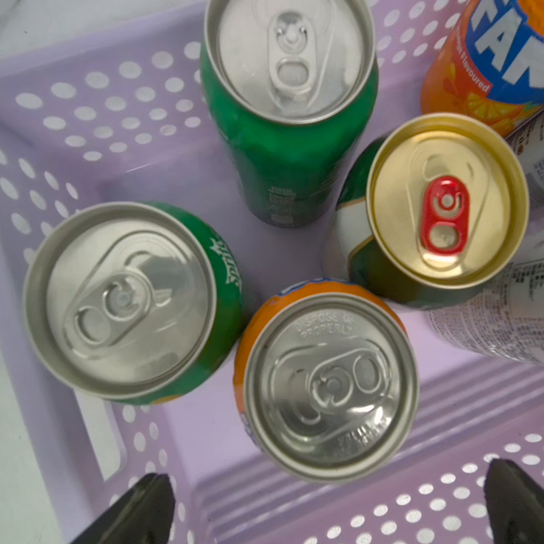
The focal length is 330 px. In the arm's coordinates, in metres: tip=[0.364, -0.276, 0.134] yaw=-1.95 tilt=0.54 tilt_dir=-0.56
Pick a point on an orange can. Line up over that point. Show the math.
Orange can: at (329, 382)
Going straight down, the gripper lands at: (308, 475)
Offset right in the picture ≈ 0.006 m
Offset up in the picture ≈ 0.026 m
Picture right, in the arm's axes = (cos(yaw), sin(yaw)) = (cos(-1.95), sin(-1.95)) = (-0.370, -0.929)
Picture up, in the arm's axes = (-sin(yaw), cos(yaw)) = (0.929, -0.370)
Move = offset right × picture right + offset up × picture up = 0.006 × (-0.370, -0.929) + 0.026 × (0.929, -0.370) = (0.022, -0.015) m
Target = tip + move = (0.364, -0.276) + (0.022, -0.015) = (0.386, -0.291) m
Length of the move = √(0.022² + (-0.015)²) = 0.027 m
Lined up before moving (within 0.02 m)? 0.027 ≥ 0.02, so no
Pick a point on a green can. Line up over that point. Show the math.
Green can: at (123, 301)
Going straight down, the gripper lands at: (308, 475)
Offset right in the picture ≈ -0.055 m
Offset up in the picture ≈ 0.049 m
Picture right, in the arm's axes = (cos(yaw), sin(yaw)) = (cos(-1.95), sin(-1.95)) = (-0.370, -0.929)
Picture up, in the arm's axes = (-sin(yaw), cos(yaw)) = (0.929, -0.370)
Move = offset right × picture right + offset up × picture up = -0.055 × (-0.370, -0.929) + 0.049 × (0.929, -0.370) = (0.066, 0.033) m
Target = tip + move = (0.364, -0.276) + (0.066, 0.033) = (0.430, -0.243) m
Length of the move = √(0.066² + 0.033²) = 0.074 m
Lined up before moving (within 0.02 m)? 0.074 ≥ 0.02, so no
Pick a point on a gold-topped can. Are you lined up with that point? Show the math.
Gold-topped can: at (445, 199)
Going straight down, the gripper lands at: (308, 475)
Offset right in the picture ≈ 0.043 m
Offset up in the picture ≈ 0.078 m
Picture right, in the arm's axes = (cos(yaw), sin(yaw)) = (cos(-1.95), sin(-1.95)) = (-0.370, -0.929)
Picture up, in the arm's axes = (-sin(yaw), cos(yaw)) = (0.929, -0.370)
Move = offset right × picture right + offset up × picture up = 0.043 × (-0.370, -0.929) + 0.078 × (0.929, -0.370) = (0.057, -0.069) m
Target = tip + move = (0.364, -0.276) + (0.057, -0.069) = (0.421, -0.345) m
Length of the move = √(0.057² + (-0.069)²) = 0.089 m
Lined up (within 0.02 m)? 0.089 ≥ 0.02, so no
